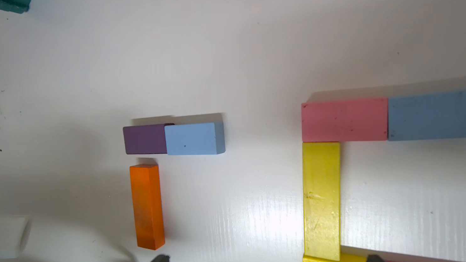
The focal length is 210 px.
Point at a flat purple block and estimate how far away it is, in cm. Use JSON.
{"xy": [145, 139], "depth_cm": 22.4}
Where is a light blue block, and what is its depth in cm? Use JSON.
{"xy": [194, 138], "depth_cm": 20.3}
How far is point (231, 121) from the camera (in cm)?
20.4
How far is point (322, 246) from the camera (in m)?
0.17
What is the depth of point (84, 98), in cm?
26.9
